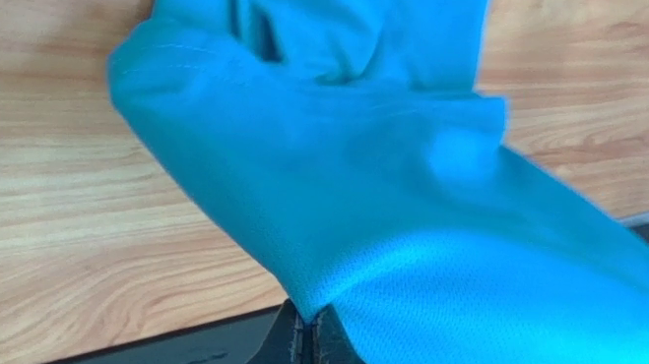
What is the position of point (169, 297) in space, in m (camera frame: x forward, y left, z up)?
(0.299, 0.073, -0.055)

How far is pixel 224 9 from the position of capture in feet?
0.904

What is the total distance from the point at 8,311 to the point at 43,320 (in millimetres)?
16

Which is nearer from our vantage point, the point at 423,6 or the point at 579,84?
the point at 423,6

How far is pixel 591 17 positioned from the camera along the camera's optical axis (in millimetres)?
470

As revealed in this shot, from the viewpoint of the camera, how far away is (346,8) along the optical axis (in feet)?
1.001

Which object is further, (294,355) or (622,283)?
(622,283)

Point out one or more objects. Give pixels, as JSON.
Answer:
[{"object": "cloth", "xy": [381, 191]}]

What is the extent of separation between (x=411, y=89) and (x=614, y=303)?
0.160 m

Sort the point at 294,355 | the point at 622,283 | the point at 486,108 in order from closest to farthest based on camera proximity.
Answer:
1. the point at 294,355
2. the point at 622,283
3. the point at 486,108

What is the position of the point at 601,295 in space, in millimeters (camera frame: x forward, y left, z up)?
(216, -94, -39)

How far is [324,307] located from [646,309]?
0.501ft

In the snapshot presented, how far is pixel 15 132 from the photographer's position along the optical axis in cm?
23.8

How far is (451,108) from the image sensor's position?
33.1 cm

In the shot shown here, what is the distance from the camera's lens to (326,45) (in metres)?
0.306

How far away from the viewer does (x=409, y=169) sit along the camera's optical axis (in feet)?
0.832

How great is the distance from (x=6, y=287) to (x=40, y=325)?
0.023 meters

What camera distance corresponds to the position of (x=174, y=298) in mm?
301
